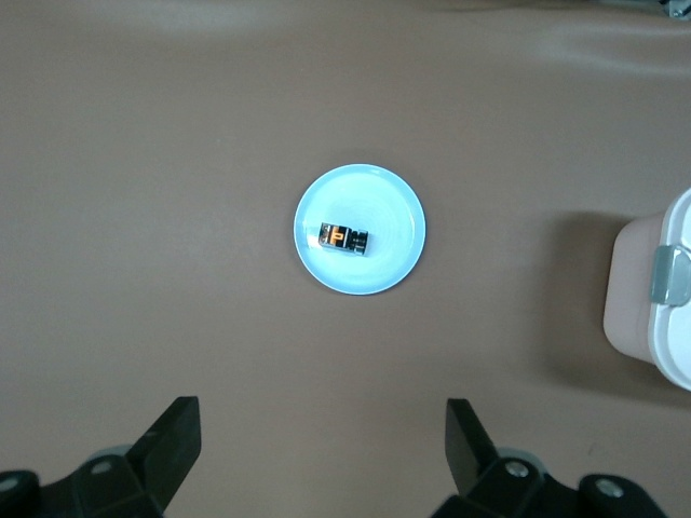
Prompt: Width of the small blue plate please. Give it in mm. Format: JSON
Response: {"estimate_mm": 187}

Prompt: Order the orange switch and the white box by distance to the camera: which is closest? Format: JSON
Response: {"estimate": "white box"}

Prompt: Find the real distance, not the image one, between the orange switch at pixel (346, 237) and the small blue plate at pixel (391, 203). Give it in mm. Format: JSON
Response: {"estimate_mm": 90}

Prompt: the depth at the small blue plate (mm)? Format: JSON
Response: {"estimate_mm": 604}

